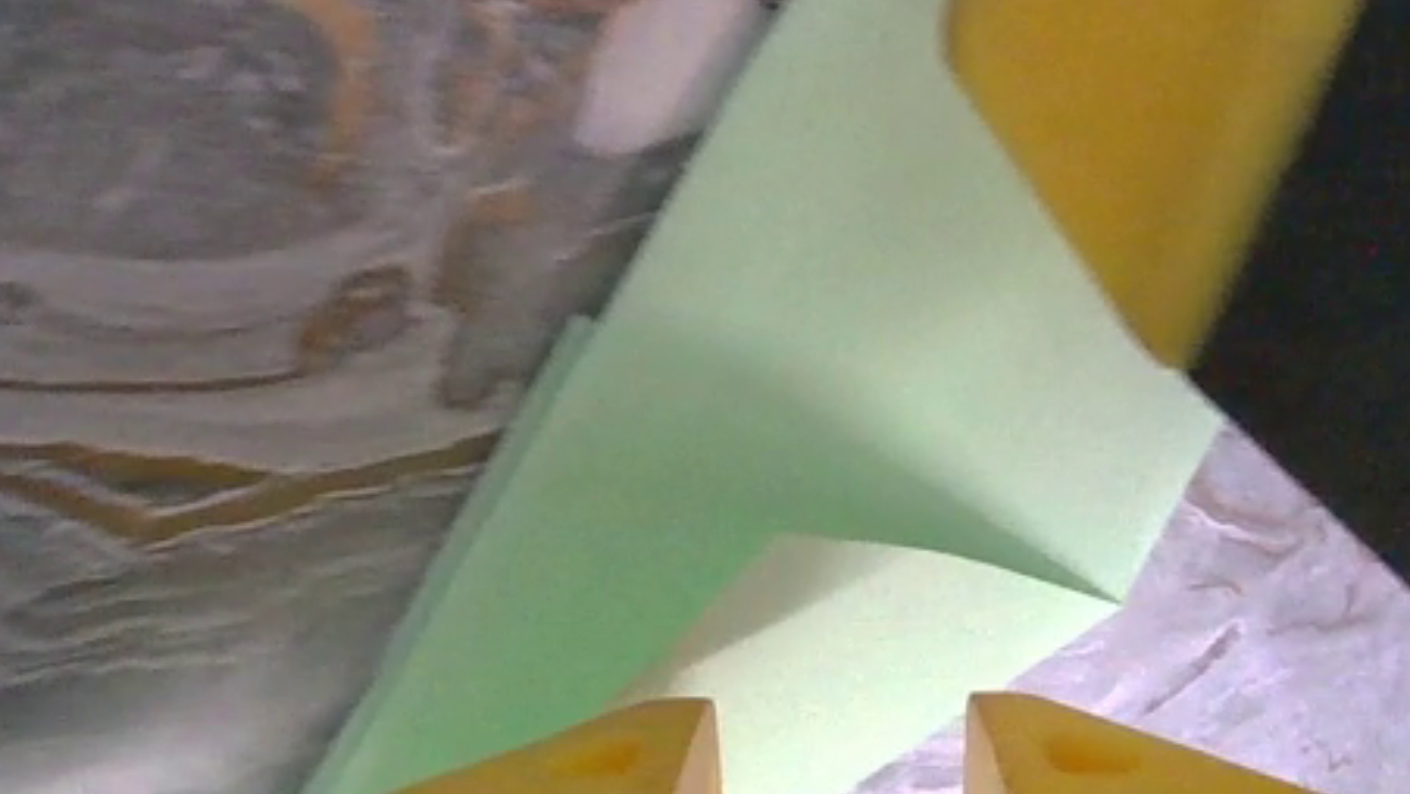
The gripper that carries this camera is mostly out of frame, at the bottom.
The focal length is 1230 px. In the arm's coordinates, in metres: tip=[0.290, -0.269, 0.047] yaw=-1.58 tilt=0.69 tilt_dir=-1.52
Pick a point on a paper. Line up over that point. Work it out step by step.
Paper: pixel (867, 270)
Spot straight below the gripper: (616, 565)
Error right in the image ≈ 0.030 m
Error up in the image ≈ 0.023 m
Image right, in the arm's axes = (cos(yaw), sin(yaw)) = (cos(-1.58), sin(-1.58)) = (-0.009, -1.000)
Image up, in the arm's axes = (-sin(yaw), cos(yaw)) = (1.000, -0.009)
Move = error right · image right + error up · image up = 0.030 · (-0.009, -1.000) + 0.023 · (1.000, -0.009) = (0.023, -0.030) m
Target = tip + move = (0.290, -0.269) + (0.023, -0.030) = (0.313, -0.299) m
Distance to move = √(0.023² + (-0.030)²) = 0.038 m
Lined up before moving (within 0.02 m)? 0.038 ≥ 0.02, so no
